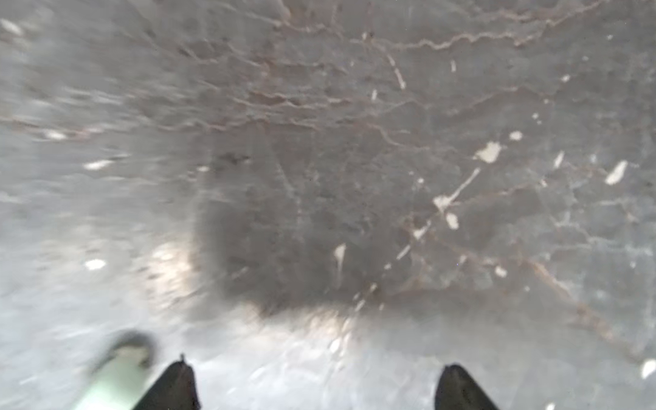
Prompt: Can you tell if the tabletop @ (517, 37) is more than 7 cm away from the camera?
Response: yes

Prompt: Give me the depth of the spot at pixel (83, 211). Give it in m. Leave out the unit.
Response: 0.107

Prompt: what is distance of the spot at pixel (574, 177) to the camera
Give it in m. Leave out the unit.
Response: 0.115

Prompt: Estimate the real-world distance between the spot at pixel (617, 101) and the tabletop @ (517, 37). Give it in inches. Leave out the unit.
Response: 1.3

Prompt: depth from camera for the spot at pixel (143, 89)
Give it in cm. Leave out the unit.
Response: 9.9

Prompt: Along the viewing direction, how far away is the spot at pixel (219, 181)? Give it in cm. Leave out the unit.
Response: 10.7

